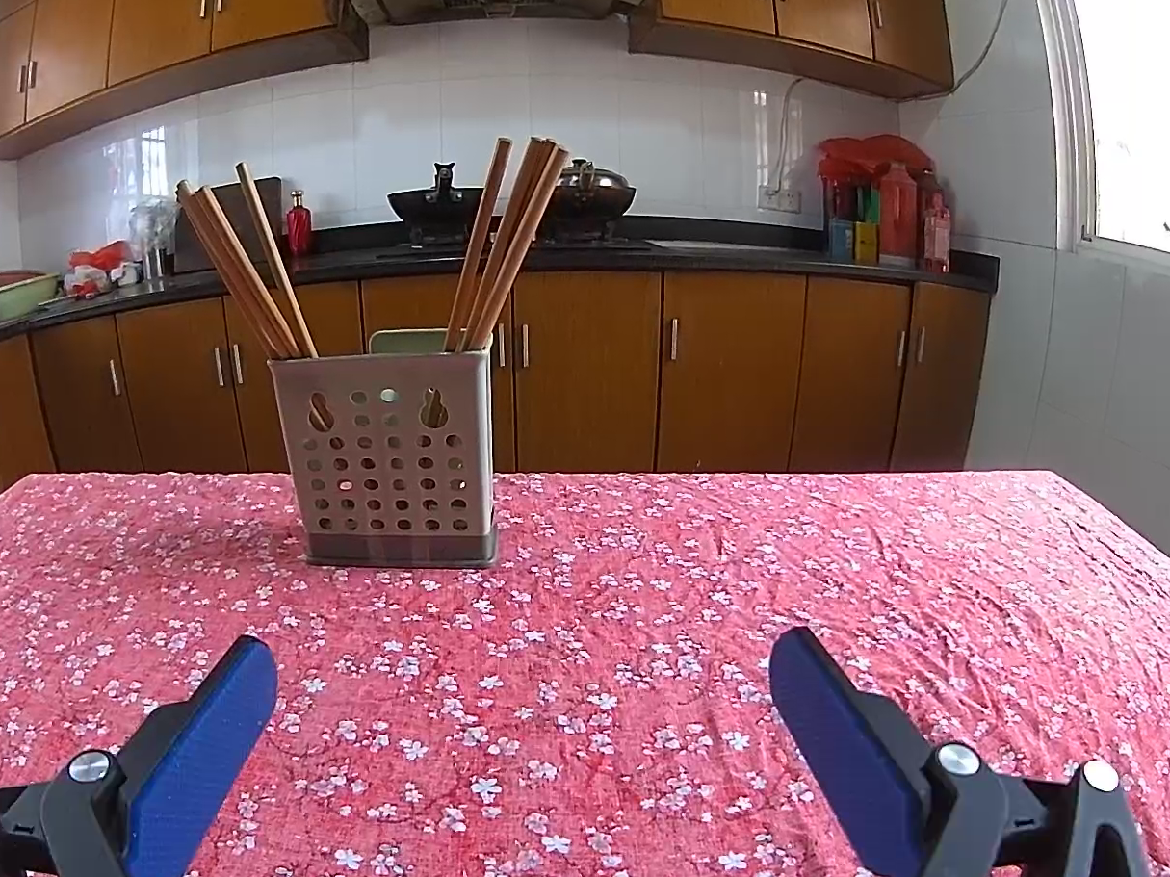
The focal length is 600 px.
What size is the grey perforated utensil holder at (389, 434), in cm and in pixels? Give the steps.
True size: about 15.3 cm
Edges: (379, 333), (387, 565)
Size in the image = sqrt((387 - 379)^2 + (565 - 333)^2) = 232 px
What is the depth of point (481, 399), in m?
0.337
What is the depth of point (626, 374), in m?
1.501
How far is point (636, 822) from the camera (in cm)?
20.3
